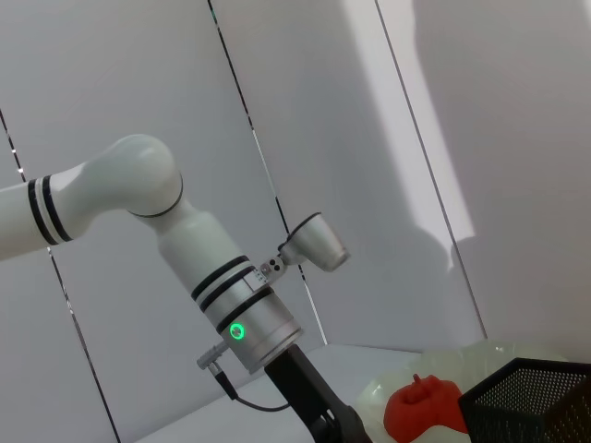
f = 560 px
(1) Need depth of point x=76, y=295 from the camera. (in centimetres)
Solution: 91.6 cm.
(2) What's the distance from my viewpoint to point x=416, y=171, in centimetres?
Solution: 75.5 cm.
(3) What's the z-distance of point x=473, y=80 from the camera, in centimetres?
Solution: 63.9 cm.
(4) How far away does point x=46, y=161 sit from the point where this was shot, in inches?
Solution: 35.8 in.
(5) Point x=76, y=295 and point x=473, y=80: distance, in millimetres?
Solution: 686 mm.
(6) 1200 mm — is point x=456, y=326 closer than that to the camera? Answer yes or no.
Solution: Yes.
